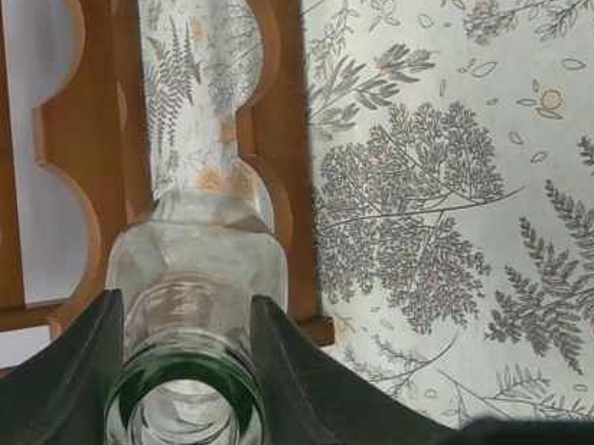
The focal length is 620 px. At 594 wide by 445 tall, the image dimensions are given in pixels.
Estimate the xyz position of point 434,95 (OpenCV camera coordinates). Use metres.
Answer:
(0.059, -0.056, 0.288)

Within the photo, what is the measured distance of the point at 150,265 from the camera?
0.541ft

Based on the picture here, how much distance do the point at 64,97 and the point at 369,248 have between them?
16.7cm

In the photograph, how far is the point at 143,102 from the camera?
0.510m

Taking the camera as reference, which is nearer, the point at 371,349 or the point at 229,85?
the point at 371,349

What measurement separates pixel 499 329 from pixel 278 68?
0.171 meters

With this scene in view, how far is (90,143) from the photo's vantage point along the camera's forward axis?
27.0 cm

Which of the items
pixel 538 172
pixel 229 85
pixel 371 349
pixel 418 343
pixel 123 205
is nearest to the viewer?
pixel 538 172

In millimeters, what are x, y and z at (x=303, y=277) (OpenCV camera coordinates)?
(2, 30, 348)

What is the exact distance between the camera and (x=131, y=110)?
502 mm

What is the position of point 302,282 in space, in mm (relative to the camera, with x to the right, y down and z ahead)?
(1, 33, 348)

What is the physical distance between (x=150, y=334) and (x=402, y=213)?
196mm

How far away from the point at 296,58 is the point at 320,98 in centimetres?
2.6

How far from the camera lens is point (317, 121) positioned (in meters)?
0.348

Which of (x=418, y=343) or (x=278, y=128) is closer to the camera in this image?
(x=418, y=343)

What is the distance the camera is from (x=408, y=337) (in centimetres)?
31.1

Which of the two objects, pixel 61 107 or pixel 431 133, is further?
pixel 431 133

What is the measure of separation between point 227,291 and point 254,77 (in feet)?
0.840

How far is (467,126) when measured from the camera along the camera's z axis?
10.89 inches

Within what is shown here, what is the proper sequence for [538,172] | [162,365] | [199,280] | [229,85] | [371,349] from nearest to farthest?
[162,365] → [199,280] → [538,172] → [371,349] → [229,85]

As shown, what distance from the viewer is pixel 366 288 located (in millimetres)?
330

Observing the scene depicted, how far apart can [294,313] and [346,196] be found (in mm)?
70

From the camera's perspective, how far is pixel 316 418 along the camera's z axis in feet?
0.257
